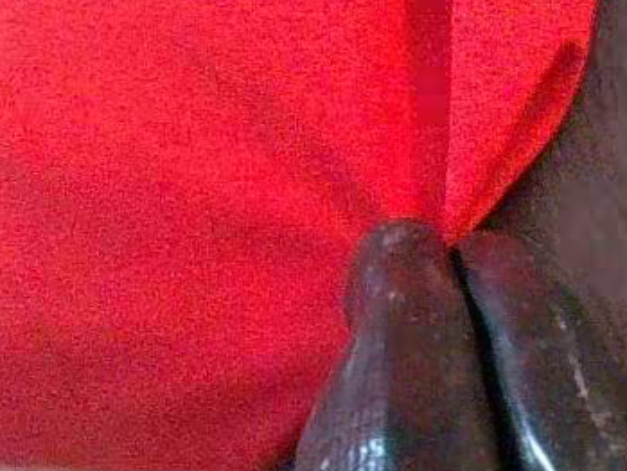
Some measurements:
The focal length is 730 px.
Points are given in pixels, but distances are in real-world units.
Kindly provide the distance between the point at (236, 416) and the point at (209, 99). About 4.9 cm.
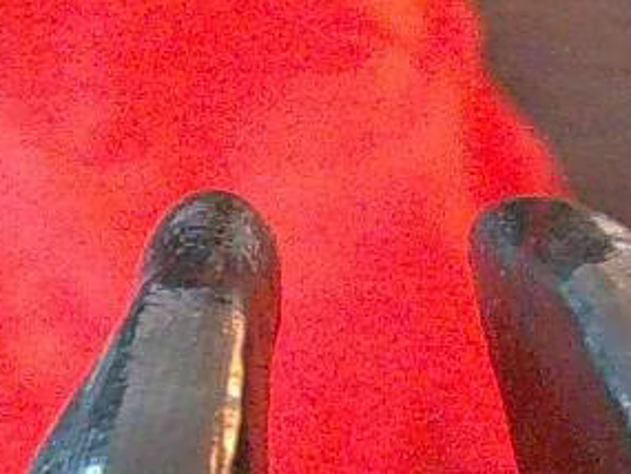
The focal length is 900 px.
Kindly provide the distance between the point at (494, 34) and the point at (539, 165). About 13.1 cm.
